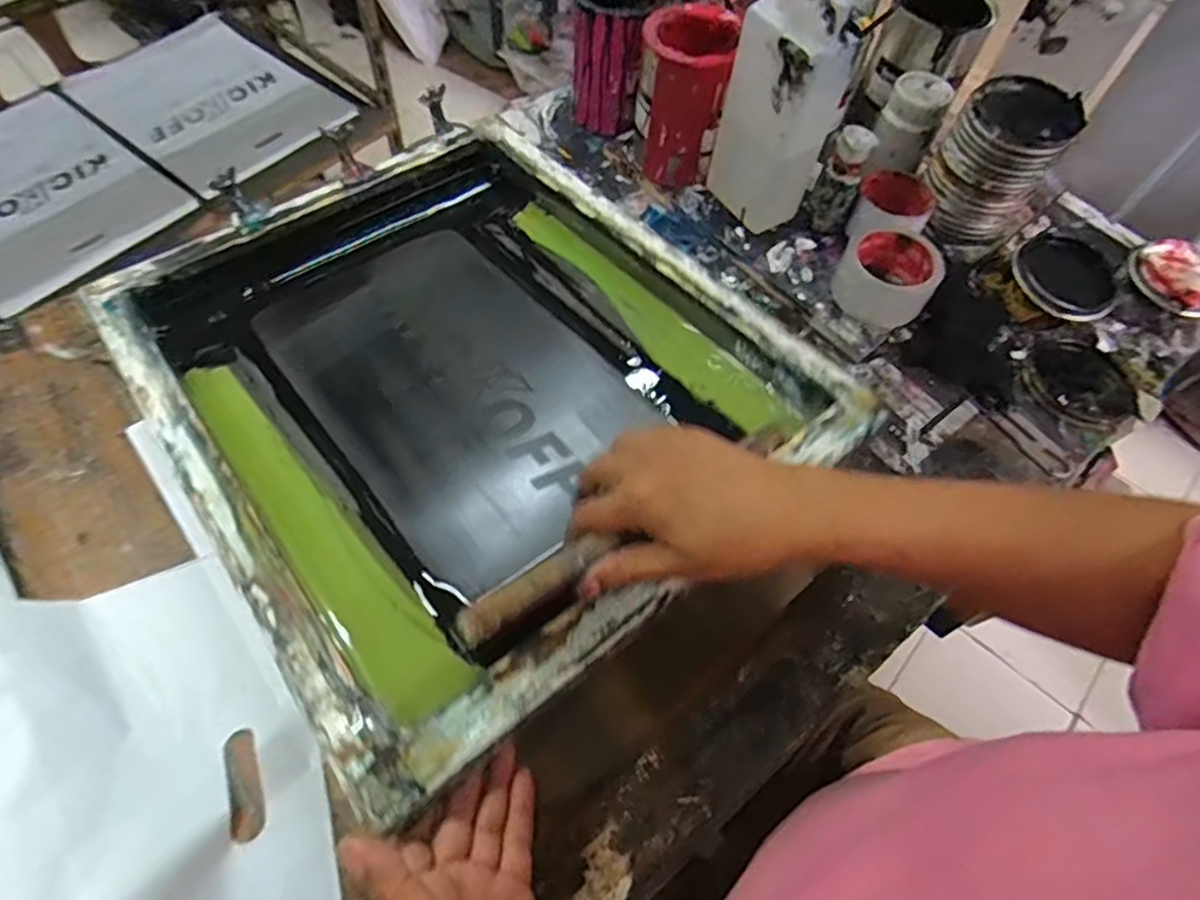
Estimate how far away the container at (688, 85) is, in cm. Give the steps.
Opposite edges: (699, 2), (657, 186)
Real span ≈ 20.4 cm
Span in the image = sqrt((699 - 657)^2 + (186 - 2)^2) = 189 px
Focal length ≈ 650 px
Distance = focal length * real span / span in the image = 650 * 20.4 / 189 = 70.2 cm
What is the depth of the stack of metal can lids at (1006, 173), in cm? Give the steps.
Opposite edges: (1049, 83), (933, 238)
Real span ≈ 20.2 cm
Span in the image = sqrt((1049 - 933)^2 + (238 - 83)^2) = 194 px
Distance = focal length * real span / span in the image = 650 * 20.2 / 194 = 67.7 cm
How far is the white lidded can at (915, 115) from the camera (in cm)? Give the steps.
Opposite edges: (919, 70), (869, 173)
Real span ≈ 12.5 cm
Span in the image = sqrt((919 - 869)^2 + (173 - 70)^2) = 114 px
Distance = focal length * real span / span in the image = 650 * 12.5 / 114 = 71.3 cm
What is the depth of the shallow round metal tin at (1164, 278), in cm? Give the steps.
Opposite edges: (1173, 238), (1174, 314)
Real span ≈ 8.2 cm
Span in the image = sqrt((1174 - 1173)^2 + (314 - 238)^2) = 76 px
Distance = focal length * real span / span in the image = 650 * 8.2 / 76 = 70.1 cm
